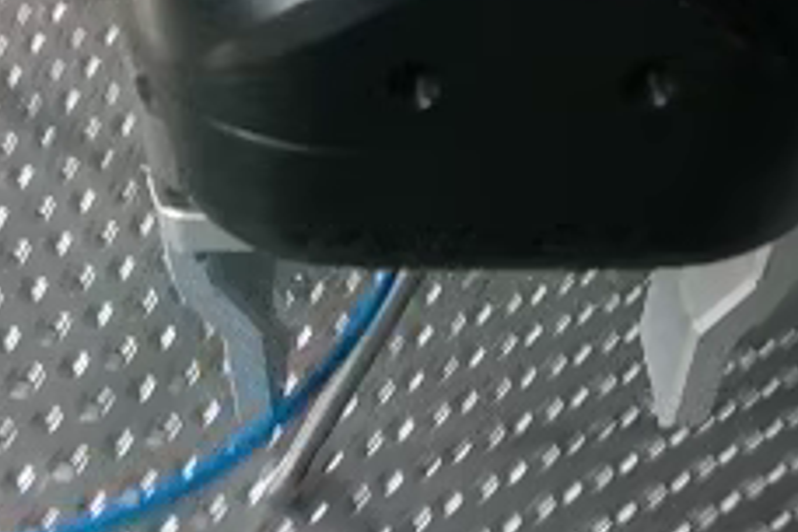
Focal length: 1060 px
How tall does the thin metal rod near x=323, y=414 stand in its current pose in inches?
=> 3.5 in.
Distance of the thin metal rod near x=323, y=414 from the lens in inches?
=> 11.2 in.
